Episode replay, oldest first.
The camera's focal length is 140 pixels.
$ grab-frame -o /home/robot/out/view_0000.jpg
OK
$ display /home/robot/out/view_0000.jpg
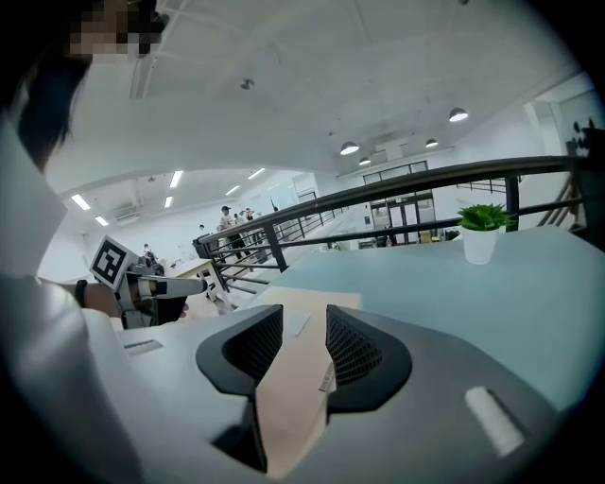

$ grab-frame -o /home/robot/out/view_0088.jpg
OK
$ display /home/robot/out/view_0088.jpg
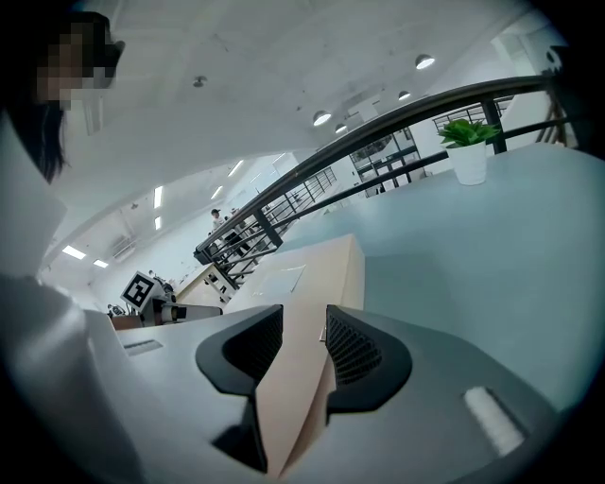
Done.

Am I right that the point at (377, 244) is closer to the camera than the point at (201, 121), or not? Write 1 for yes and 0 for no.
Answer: 1
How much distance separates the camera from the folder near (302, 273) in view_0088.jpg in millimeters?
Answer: approx. 219 mm
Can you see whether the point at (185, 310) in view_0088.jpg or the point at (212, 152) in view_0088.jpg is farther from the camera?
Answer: the point at (212, 152) in view_0088.jpg
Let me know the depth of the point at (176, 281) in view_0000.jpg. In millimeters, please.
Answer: approx. 171 mm
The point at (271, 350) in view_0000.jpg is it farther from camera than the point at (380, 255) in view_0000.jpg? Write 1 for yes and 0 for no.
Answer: 0
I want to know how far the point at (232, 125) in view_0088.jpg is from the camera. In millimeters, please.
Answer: approx. 2448 mm
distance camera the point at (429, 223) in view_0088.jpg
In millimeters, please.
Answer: approx. 223 mm
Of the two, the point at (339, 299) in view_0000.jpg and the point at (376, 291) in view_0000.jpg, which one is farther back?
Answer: the point at (376, 291) in view_0000.jpg
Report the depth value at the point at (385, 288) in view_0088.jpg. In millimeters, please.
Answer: approx. 175 mm
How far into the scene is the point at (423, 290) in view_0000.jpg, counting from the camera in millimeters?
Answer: approx. 255 mm
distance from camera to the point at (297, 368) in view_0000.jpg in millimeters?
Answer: approx. 145 mm
